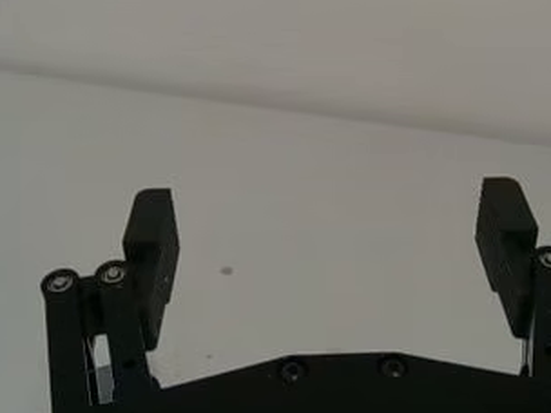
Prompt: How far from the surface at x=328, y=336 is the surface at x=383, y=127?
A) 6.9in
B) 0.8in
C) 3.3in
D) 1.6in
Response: A

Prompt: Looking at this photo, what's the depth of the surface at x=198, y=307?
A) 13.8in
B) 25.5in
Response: A

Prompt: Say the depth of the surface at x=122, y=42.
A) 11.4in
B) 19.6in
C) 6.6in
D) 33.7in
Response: B

